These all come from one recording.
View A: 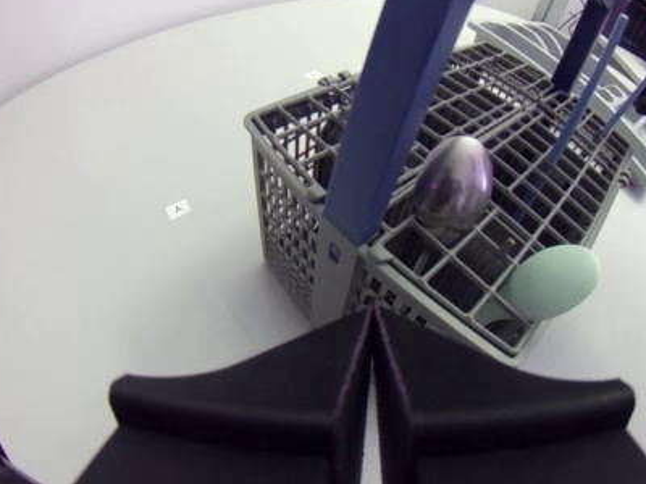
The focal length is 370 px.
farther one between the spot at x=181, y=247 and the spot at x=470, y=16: The spot at x=470, y=16.
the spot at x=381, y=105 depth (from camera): 3.5 in.
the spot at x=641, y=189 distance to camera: 13.8 in.
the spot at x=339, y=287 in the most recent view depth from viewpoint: 5.8 in.
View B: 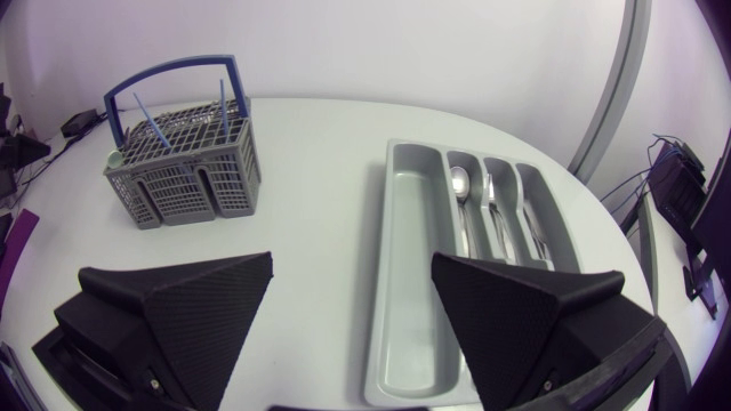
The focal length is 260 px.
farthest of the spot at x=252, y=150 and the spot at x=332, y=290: The spot at x=252, y=150.
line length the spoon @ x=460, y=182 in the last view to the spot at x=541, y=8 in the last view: 22.0 in.
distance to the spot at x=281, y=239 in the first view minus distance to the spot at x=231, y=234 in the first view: -2.7 in.
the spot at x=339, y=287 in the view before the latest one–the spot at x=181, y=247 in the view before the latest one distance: 6.0 in.
